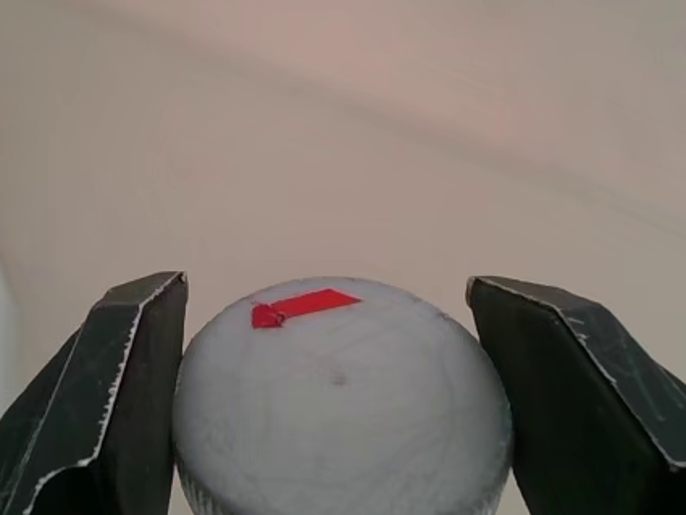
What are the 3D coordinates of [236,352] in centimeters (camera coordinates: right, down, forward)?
(-1.5, 1.3, 8.8)

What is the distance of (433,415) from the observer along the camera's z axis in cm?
8.1

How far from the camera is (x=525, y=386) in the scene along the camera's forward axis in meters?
0.086

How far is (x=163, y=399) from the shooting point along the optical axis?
3.21 inches

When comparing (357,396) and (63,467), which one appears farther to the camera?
(357,396)

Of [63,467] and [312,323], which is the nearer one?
[63,467]

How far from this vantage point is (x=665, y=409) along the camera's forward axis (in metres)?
0.067

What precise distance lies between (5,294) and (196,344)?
0.533ft

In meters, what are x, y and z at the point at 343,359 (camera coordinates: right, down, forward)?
(0.000, 0.014, 0.087)

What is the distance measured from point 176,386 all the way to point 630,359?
0.057m

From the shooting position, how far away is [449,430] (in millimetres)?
80

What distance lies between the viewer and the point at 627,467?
0.066 metres

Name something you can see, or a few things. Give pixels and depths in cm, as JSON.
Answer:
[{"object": "lid", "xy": [339, 422], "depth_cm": 7.9}]

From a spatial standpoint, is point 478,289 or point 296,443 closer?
point 296,443

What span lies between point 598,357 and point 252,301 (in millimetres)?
48

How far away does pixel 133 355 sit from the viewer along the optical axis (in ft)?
0.229

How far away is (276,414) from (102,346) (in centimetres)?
2.3

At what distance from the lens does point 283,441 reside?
77mm
